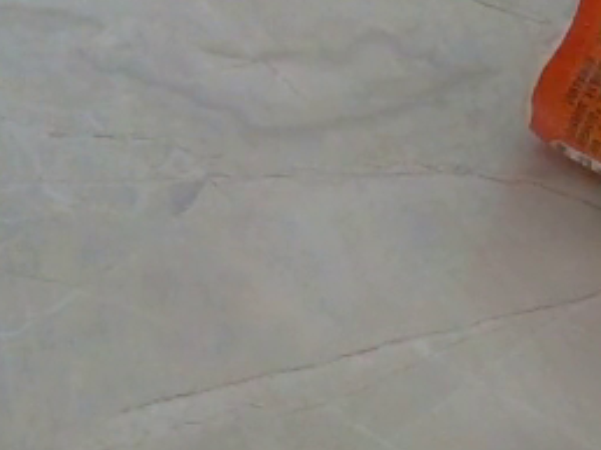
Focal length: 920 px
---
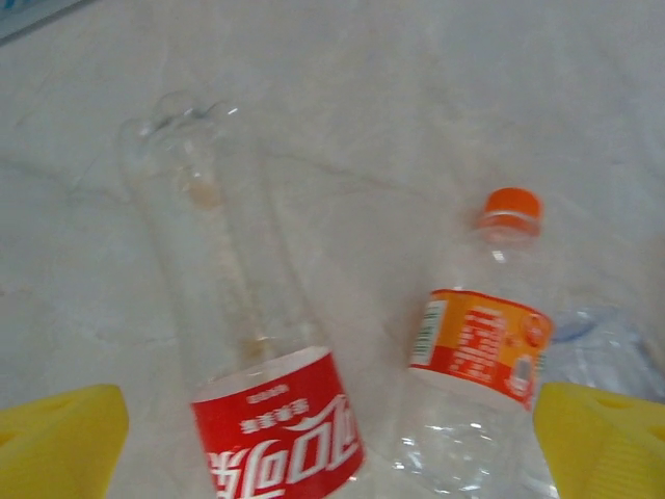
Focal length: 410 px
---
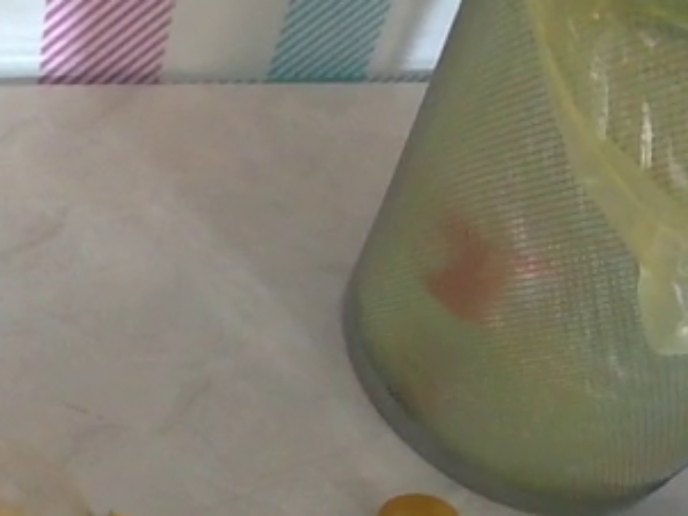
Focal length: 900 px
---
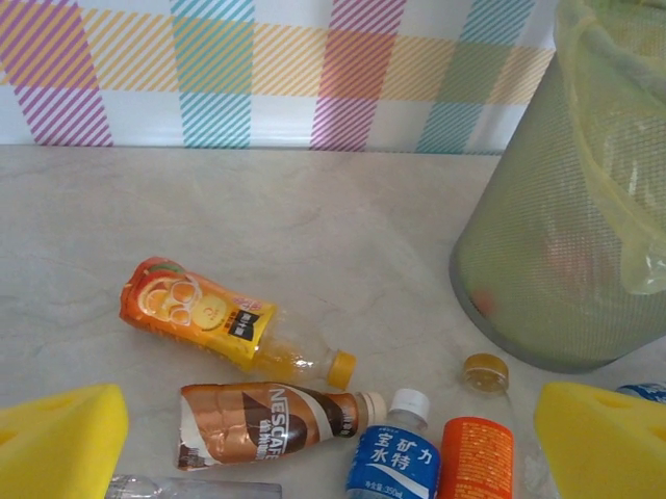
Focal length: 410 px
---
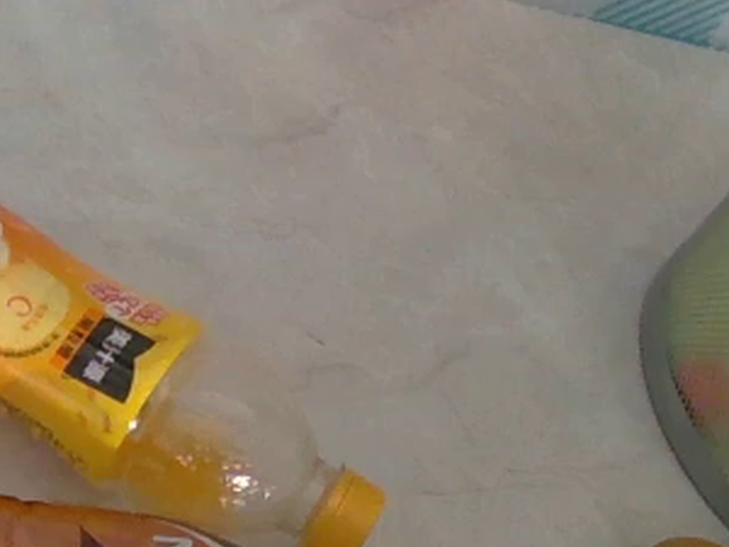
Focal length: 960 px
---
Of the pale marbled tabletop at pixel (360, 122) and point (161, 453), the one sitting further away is the pale marbled tabletop at pixel (360, 122).
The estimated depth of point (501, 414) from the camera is 397 millimetres.
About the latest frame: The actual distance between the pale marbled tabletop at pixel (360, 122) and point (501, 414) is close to 163 millimetres.
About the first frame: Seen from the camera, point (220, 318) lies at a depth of 177 millimetres.
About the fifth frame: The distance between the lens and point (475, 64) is 532 millimetres.
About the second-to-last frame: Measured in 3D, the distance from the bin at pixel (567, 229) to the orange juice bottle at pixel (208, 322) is 297 millimetres.
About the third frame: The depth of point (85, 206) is 522 millimetres.
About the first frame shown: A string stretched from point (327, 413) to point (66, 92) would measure 101 millimetres.
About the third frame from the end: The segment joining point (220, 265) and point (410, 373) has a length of 133 millimetres.
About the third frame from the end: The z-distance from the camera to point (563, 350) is 397 millimetres.
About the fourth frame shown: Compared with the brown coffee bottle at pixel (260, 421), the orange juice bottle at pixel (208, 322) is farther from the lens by 46 millimetres.
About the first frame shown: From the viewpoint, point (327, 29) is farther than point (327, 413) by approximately 70 millimetres.
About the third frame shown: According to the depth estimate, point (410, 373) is 467 millimetres from the camera.
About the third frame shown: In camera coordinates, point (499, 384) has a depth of 427 millimetres.
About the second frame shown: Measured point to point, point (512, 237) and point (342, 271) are 99 millimetres apart.
